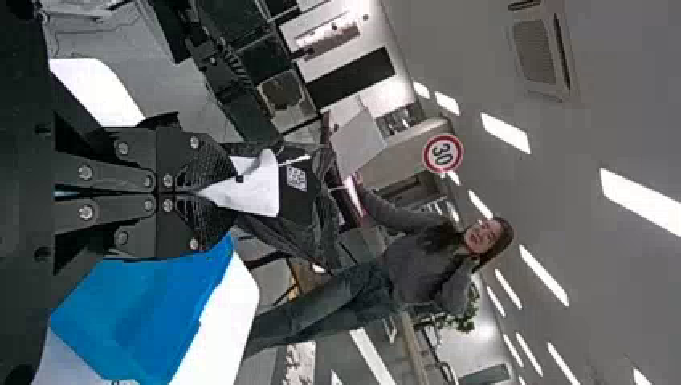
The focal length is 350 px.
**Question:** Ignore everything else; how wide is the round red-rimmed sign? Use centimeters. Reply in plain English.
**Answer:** Just about 44 cm.

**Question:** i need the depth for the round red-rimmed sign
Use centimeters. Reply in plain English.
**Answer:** Roughly 380 cm.

